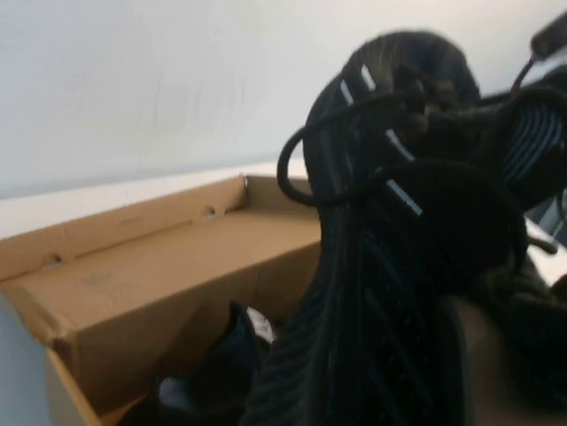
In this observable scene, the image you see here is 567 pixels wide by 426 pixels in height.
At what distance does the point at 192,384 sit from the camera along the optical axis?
419 mm

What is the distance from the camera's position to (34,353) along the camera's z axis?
50.5cm

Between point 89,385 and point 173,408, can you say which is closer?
point 173,408

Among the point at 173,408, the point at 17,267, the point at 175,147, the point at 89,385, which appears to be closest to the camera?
the point at 173,408

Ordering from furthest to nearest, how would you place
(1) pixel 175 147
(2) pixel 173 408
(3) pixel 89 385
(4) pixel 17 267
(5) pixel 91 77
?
1. (1) pixel 175 147
2. (5) pixel 91 77
3. (4) pixel 17 267
4. (3) pixel 89 385
5. (2) pixel 173 408

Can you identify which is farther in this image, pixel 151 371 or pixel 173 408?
pixel 151 371

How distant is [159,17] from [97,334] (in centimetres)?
38.4

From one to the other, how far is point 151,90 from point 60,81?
4.17 inches

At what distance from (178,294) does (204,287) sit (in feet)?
0.079

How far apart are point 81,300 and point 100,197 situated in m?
0.287

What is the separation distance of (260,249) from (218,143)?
310mm

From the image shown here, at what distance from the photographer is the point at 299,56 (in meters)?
0.744

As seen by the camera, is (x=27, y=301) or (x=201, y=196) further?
(x=201, y=196)

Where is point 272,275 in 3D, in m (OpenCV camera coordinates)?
(-0.008, 0.047, 0.498)

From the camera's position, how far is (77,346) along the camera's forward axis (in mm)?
388

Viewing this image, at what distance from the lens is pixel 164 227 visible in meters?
0.646

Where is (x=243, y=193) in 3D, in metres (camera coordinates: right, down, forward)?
(-0.049, -0.042, 0.707)

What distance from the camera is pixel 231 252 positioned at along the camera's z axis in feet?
1.675

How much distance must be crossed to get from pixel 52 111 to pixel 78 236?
0.154 m

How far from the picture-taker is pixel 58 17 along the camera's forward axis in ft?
1.833

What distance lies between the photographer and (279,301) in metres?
0.535

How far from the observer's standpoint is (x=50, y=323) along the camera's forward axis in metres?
0.392

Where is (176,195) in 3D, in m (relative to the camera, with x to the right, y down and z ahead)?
(-0.126, -0.036, 0.653)
